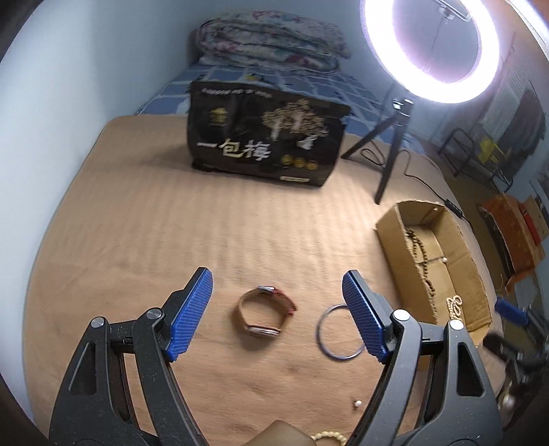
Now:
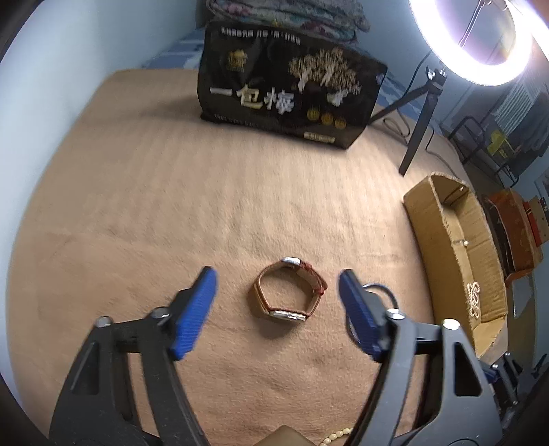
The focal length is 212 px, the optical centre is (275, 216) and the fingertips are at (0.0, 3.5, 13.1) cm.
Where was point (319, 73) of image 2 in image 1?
[289, 122]
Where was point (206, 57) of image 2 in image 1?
[192, 114]
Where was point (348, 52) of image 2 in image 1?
[314, 100]
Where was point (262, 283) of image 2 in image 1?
[243, 306]
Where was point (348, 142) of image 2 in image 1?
[322, 180]
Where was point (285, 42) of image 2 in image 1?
[258, 98]
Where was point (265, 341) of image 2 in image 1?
[247, 352]
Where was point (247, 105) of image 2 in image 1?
[229, 155]
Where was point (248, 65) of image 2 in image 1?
[228, 120]
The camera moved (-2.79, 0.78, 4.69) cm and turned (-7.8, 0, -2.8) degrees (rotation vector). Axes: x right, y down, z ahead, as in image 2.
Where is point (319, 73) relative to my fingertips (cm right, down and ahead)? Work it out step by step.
Match in image 1: (289, 122)
Lens distortion: too large to triangulate
Estimated depth: about 21.6 cm
Right of the camera: about 5.5 cm
Down from the camera: about -17.9 cm
Offset = (right, down, depth) - fingertips = (5.5, -17.9, 21.6) - (0.0, 3.5, 13.1) = (5.5, -21.4, 8.5) cm
Between the fingers? no
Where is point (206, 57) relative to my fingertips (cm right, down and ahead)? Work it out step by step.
Match in image 1: (192, 114)
Lens distortion: too large to triangulate
Estimated depth: about 19.8 cm
Right of the camera: about -8.6 cm
Down from the camera: about -19.7 cm
Offset = (right, down, depth) - fingertips = (-8.6, -19.7, 19.8) - (0.0, 3.5, 13.1) = (-8.6, -23.2, 6.7) cm
Between the fingers? no
